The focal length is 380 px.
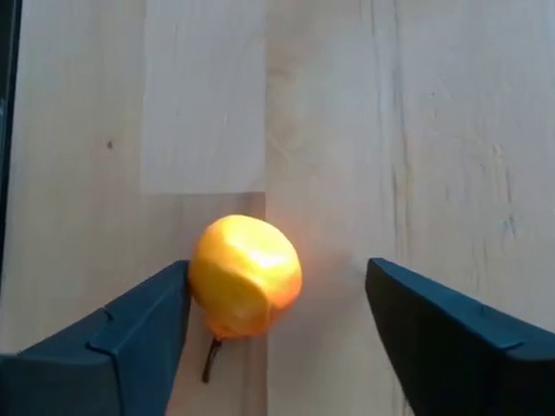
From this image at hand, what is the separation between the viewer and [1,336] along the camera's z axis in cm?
11.6

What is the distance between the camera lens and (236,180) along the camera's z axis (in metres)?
0.119

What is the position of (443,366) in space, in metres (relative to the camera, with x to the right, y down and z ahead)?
(0.032, 0.031, 0.074)

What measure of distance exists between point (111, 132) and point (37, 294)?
5.9 cm

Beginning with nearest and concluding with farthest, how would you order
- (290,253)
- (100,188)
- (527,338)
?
(527,338), (290,253), (100,188)

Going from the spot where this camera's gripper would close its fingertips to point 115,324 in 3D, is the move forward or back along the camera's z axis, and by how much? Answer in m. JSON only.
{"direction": "back", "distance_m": 0.046}

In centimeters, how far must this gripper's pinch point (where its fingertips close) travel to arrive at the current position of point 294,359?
2.6

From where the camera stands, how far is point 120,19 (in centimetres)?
13.0

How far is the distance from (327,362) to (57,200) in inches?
4.02

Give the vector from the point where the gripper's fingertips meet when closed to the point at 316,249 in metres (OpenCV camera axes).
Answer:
(0.009, -0.006, 0.005)

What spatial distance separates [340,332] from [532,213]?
0.213 feet

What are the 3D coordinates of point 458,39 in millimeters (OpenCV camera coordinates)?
(56, -53, 121)

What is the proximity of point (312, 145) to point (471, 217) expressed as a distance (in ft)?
0.168

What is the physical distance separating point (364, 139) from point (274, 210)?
0.036m

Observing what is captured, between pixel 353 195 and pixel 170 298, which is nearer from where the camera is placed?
pixel 170 298

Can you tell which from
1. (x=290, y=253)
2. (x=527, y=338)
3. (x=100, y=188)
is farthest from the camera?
(x=100, y=188)

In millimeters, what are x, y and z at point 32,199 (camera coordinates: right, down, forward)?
(-84, -3, 122)

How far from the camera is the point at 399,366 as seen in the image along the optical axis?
9.1cm

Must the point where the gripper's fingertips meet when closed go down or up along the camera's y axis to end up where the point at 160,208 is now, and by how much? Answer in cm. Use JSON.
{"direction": "up", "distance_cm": 1.8}

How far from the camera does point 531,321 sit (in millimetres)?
108

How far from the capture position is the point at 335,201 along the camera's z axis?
116mm

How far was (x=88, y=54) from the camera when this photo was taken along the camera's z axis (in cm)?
12.9

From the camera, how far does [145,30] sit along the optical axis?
0.129 metres

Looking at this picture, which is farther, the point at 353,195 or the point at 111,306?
the point at 353,195

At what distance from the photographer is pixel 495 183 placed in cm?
11.4

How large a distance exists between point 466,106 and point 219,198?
0.265 ft

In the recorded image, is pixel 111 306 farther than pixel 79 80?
No
